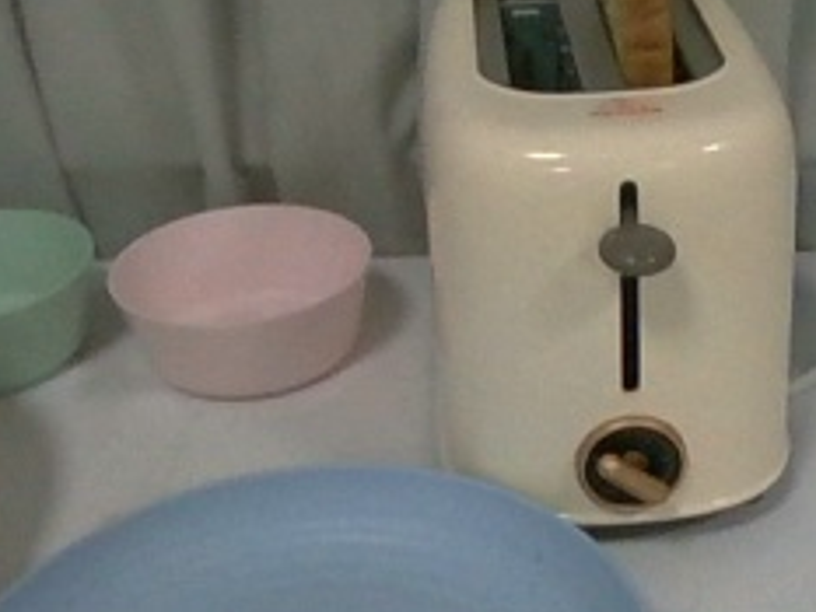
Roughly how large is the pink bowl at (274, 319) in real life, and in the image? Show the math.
Physical span ~ 11.2 cm
Opposite edges: (117, 300), (362, 300)
Apparent span = 362 - 117 = 245 px
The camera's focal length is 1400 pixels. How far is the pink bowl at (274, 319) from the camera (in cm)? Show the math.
Depth = focal length * physical span / apparent span = 1400 * 11.2 / 245 = 64.0 cm
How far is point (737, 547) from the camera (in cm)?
52.0
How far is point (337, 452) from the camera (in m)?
0.583
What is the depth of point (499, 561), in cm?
49.5
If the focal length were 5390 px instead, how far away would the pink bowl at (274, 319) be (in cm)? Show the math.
Depth = focal length * physical span / apparent span = 5390 * 11.2 / 245 = 246.4 cm
